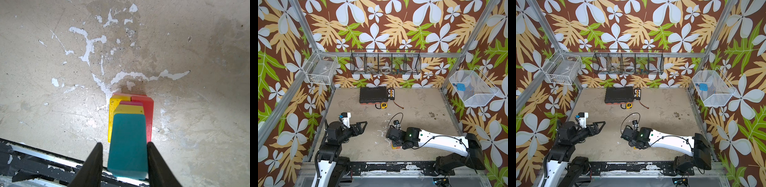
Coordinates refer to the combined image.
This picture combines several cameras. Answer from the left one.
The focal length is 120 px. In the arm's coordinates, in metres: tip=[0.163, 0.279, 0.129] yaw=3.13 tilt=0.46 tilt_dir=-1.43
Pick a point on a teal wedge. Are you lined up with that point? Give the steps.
Teal wedge: at (128, 145)
Where the gripper would land: (122, 150)
Gap right in the picture ≈ 0.004 m
Gap up in the picture ≈ 0.006 m
Picture right, in the arm's axes = (cos(yaw), sin(yaw)) = (cos(3.13), sin(3.13)) = (-1.000, 0.012)
Picture up, in the arm's axes = (-sin(yaw), cos(yaw)) = (-0.012, -1.000)
Move = gap right × picture right + gap up × picture up = 0.004 × (-1.000, 0.012) + 0.006 × (-0.012, -1.000) = (-0.004, -0.006) m
Target = tip + move = (0.163, 0.279) + (-0.004, -0.006) = (0.159, 0.273) m
Length of the move = √((-0.004)² + (-0.006)²) = 0.007 m
Lined up (within 0.02 m)? 0.007 < 0.02, so yes
